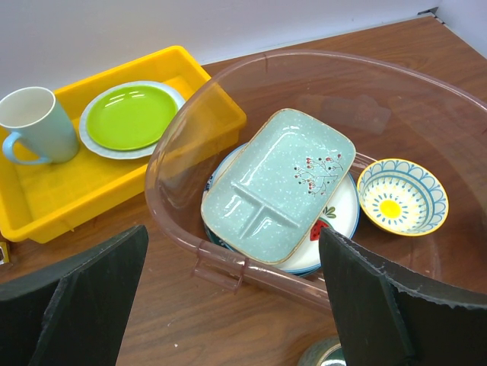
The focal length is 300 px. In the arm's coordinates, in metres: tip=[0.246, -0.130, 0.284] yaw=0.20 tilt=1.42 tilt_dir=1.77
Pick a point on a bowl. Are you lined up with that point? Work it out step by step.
Bowl: pixel (403, 198)
Where the gripper would land if lowered vertically: (242, 322)
Offset right in the image ≈ 0.247 m
Offset up in the image ≈ 0.170 m
Image right, in the arm's axes = (cos(yaw), sin(yaw)) = (cos(0.20), sin(0.20)) = (0.980, 0.199)
Image up, in the arm's axes = (-sin(yaw), cos(yaw)) = (-0.199, 0.980)
Move = offset right × image right + offset up × image up = 0.247 × (0.980, 0.199) + 0.170 × (-0.199, 0.980) = (0.208, 0.216) m
Target = tip + move = (0.246, -0.130) + (0.208, 0.216) = (0.454, 0.086) m
Length of the move = √(0.208² + 0.216²) = 0.300 m
Lined up (within 0.02 m)? 0.300 ≥ 0.02, so no
